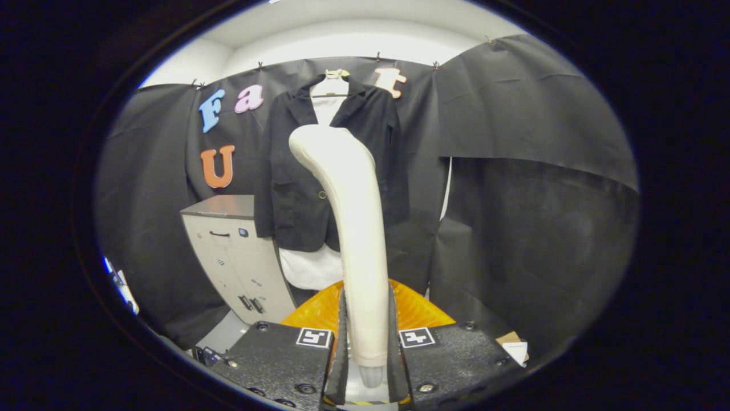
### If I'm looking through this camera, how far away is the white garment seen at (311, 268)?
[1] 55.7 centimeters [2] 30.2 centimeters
1

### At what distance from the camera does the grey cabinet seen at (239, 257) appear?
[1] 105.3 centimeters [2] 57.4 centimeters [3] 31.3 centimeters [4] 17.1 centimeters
2

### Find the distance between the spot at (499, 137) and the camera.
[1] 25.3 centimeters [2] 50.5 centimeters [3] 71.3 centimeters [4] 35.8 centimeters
2

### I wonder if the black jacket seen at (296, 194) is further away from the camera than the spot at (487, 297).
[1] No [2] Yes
1

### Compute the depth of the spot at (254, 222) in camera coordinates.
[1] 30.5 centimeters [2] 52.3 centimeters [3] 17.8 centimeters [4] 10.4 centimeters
2

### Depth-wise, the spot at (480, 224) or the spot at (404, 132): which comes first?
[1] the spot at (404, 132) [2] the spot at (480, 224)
2

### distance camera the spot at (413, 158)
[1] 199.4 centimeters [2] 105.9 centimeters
2

